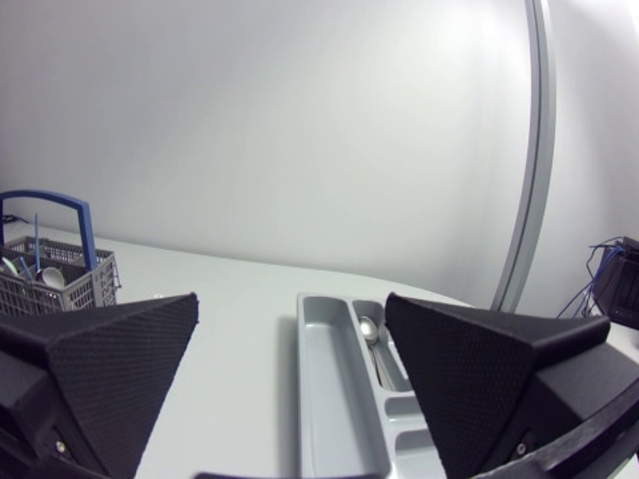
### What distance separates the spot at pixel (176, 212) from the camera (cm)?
75.3cm.

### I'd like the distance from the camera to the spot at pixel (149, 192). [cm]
I'd say 73.0cm.

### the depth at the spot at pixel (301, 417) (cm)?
Depth: 26.4cm.

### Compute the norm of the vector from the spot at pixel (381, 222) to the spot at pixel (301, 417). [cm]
roughly 61.4cm

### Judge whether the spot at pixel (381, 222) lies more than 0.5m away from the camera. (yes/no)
Yes

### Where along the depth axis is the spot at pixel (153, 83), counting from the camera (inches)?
The camera is 25.5in from the spot at pixel (153, 83).

